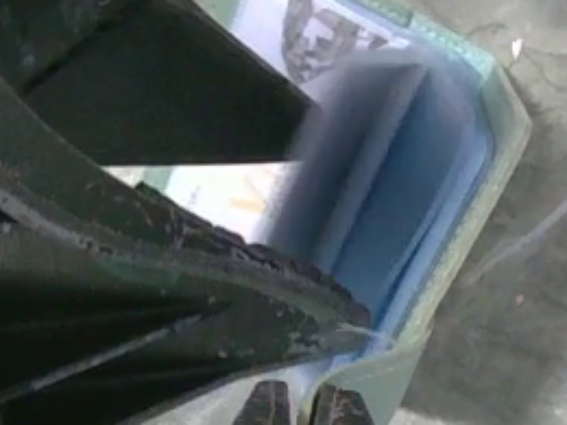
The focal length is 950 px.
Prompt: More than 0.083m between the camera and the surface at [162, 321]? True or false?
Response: true

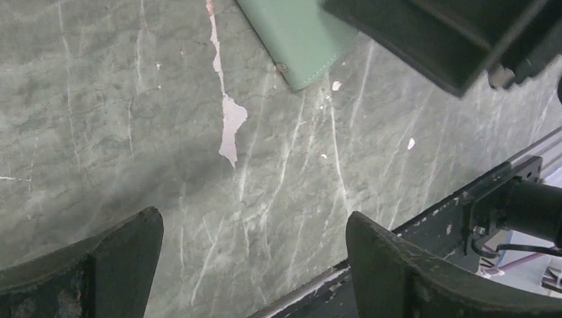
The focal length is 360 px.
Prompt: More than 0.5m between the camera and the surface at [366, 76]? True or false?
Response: false

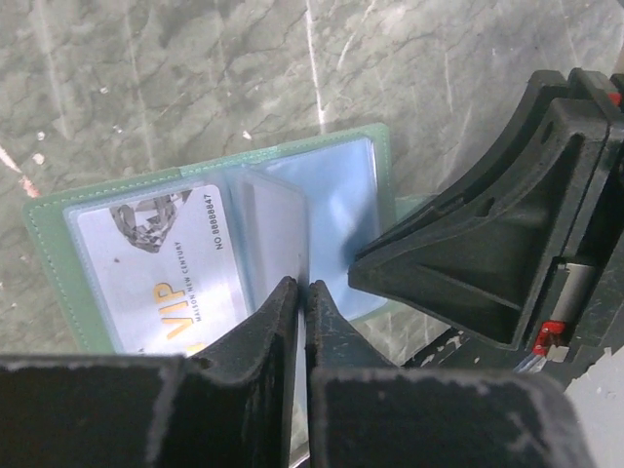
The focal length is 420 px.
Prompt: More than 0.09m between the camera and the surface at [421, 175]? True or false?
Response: true

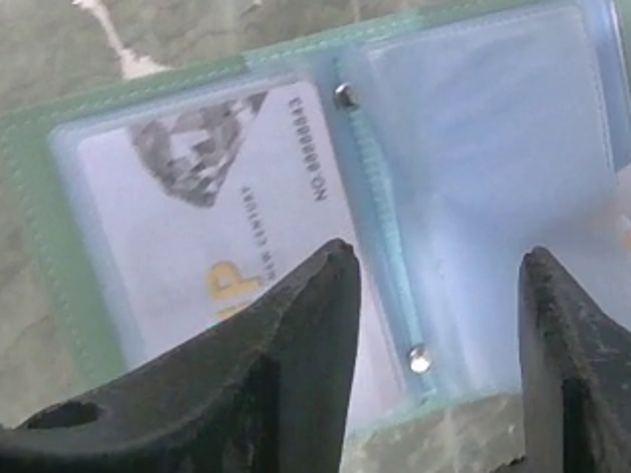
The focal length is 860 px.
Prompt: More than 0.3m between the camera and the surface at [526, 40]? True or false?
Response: false

